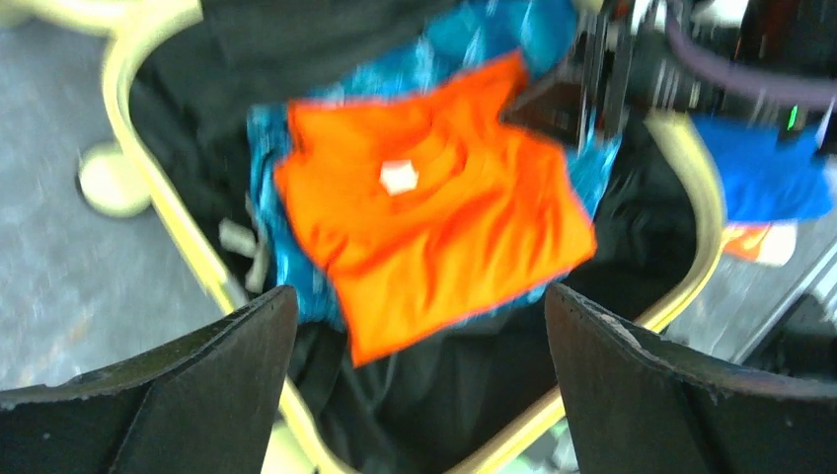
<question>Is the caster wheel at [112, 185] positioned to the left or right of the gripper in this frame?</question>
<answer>Hmm, left.</answer>
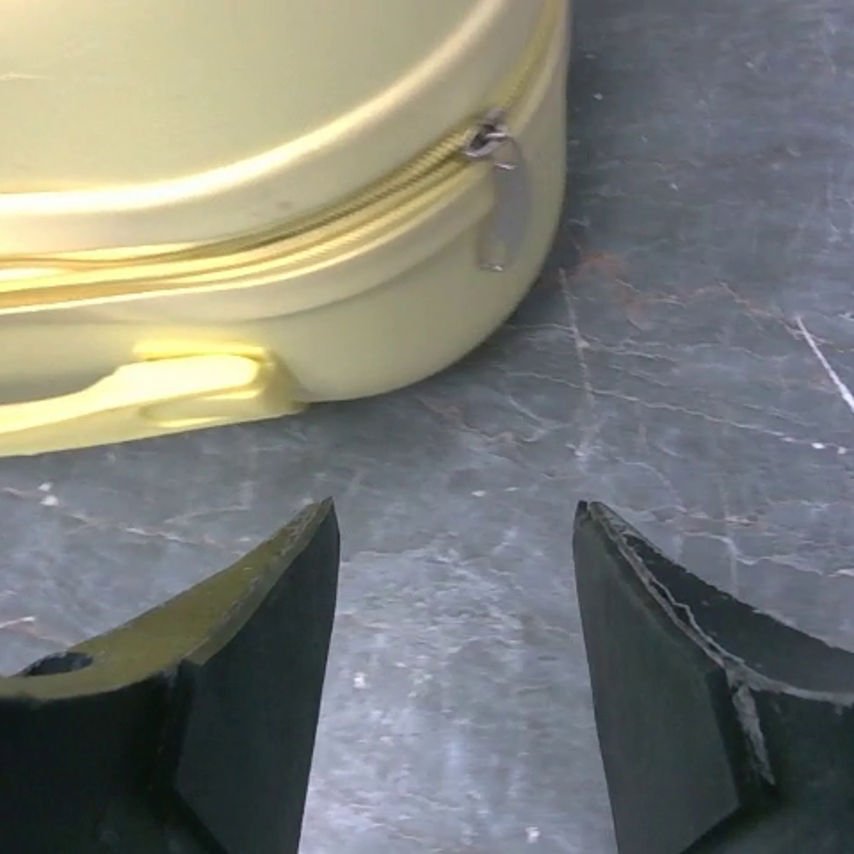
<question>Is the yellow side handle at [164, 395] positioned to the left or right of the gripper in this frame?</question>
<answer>Hmm, left.</answer>
